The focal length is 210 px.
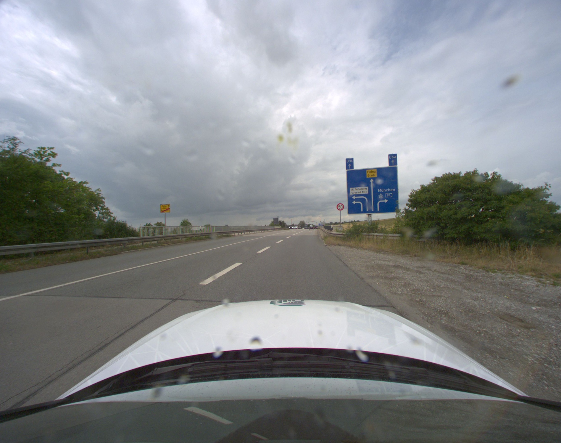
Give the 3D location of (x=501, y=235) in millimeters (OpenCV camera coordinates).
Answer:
(7463, 498, 7204)

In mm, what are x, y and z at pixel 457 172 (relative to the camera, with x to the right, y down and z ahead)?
(6788, -1867, 8240)

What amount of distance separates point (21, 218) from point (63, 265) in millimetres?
5784

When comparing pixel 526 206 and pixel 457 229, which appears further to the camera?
pixel 457 229

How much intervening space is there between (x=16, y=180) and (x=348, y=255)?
645 inches

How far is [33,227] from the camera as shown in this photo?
1117cm

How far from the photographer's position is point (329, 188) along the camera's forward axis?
16.8 meters

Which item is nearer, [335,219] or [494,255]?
[494,255]

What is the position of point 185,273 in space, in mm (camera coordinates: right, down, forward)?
(-3014, 1586, 6372)

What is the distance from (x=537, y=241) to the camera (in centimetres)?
610

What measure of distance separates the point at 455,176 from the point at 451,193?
3.19ft

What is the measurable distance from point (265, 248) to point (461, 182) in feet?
32.0

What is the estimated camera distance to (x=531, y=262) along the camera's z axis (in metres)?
5.65

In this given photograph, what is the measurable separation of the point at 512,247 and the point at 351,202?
33.9 feet

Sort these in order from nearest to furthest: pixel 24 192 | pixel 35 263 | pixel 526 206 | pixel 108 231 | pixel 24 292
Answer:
pixel 24 292 → pixel 526 206 → pixel 35 263 → pixel 24 192 → pixel 108 231

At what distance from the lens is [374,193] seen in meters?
15.9

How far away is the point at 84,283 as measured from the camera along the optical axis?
5393mm

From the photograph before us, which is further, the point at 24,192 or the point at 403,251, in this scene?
the point at 24,192

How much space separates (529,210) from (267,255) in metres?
9.21

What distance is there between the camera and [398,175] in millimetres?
15529

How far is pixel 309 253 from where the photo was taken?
10.5 meters

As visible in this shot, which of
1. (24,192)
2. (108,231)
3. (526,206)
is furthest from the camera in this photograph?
(108,231)

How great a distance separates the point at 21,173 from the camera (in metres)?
10.7
